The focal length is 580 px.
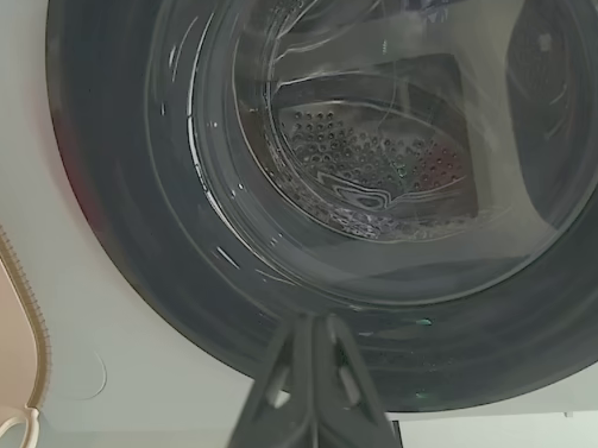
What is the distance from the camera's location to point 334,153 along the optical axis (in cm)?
41.6

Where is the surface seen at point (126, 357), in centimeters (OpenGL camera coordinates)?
(-14.0, -11.0, -47.1)

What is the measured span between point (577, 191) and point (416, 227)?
0.110 metres

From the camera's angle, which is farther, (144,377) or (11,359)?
(144,377)

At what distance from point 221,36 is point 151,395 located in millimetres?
300

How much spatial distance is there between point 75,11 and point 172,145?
9.6 cm

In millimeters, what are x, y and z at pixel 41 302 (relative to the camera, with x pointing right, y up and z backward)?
(-202, -62, -453)

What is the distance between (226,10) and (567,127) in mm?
225

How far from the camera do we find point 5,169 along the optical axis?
0.398 meters

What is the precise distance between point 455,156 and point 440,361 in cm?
15.6

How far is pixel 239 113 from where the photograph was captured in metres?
0.396

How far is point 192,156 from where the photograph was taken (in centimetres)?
39.1

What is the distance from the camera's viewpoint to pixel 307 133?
0.411m

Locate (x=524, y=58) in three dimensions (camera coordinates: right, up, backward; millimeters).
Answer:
(141, 102, -366)

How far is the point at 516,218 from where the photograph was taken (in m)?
0.402

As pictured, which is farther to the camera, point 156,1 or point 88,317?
point 88,317

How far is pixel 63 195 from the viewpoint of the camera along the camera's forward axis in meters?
0.403

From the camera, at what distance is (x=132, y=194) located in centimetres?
37.8

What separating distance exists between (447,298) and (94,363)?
0.956 ft

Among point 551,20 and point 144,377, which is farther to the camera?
point 144,377

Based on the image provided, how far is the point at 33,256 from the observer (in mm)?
431
